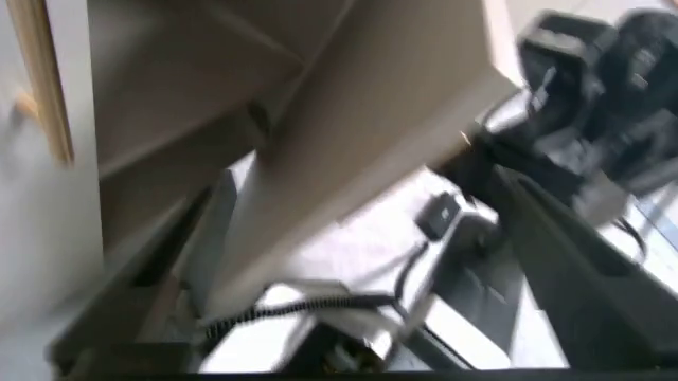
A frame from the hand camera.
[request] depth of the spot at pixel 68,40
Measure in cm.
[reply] 18.1 cm
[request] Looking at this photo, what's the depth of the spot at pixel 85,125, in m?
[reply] 0.257 m
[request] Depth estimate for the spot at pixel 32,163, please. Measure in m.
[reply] 0.251 m
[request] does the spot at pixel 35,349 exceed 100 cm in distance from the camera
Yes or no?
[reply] no
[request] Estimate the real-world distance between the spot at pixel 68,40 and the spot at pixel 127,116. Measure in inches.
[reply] 8.8 in
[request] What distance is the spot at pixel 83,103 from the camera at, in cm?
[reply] 23.2 cm
